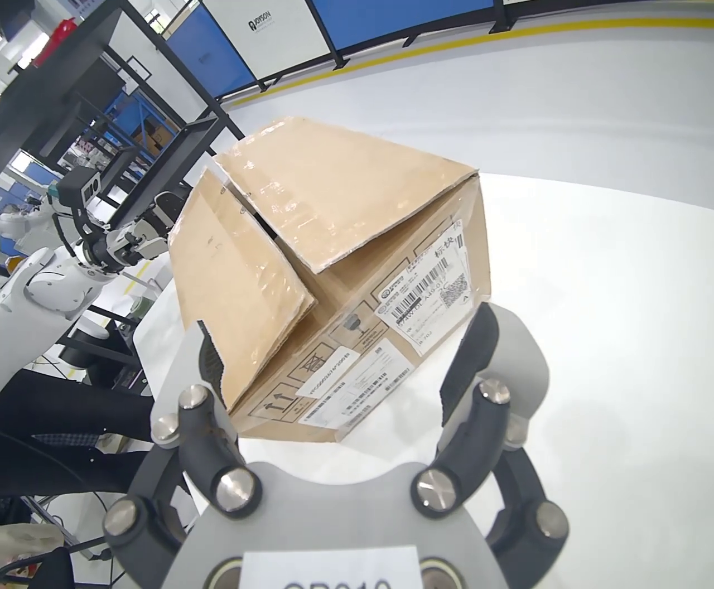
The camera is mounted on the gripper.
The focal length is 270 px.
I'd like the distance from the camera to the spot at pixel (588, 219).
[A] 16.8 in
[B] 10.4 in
B
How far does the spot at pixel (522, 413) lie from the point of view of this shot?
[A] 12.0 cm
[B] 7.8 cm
B
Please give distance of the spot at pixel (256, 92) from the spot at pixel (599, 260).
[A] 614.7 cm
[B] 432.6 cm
B
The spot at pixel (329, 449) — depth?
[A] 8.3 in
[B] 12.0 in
B
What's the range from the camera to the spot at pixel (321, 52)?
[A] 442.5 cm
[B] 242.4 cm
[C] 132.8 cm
B
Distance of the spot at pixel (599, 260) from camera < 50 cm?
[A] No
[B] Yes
B
